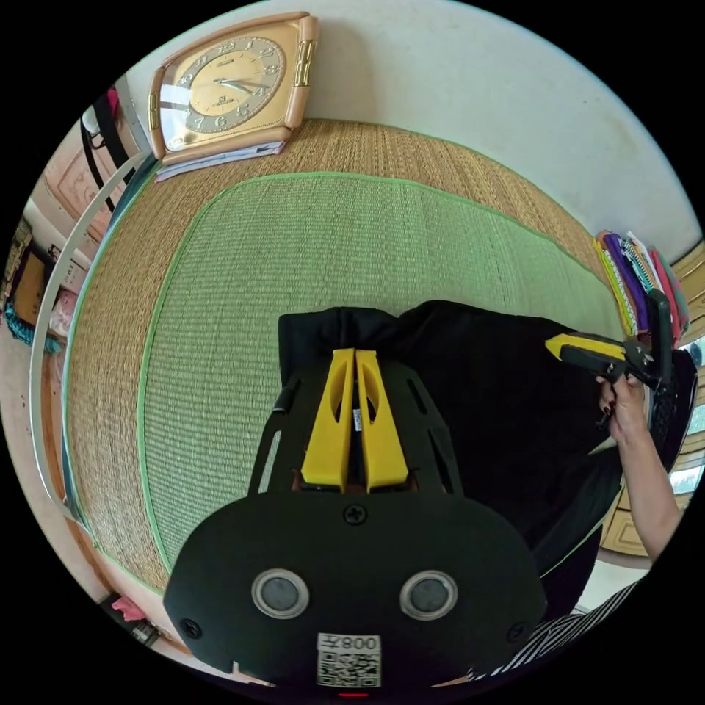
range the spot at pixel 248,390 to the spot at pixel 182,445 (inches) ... 3.9
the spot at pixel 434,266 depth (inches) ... 8.6
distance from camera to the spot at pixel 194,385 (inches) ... 6.6
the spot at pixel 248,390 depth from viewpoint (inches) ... 6.8
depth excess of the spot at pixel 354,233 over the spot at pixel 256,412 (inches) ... 1.7
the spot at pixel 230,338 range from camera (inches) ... 7.1
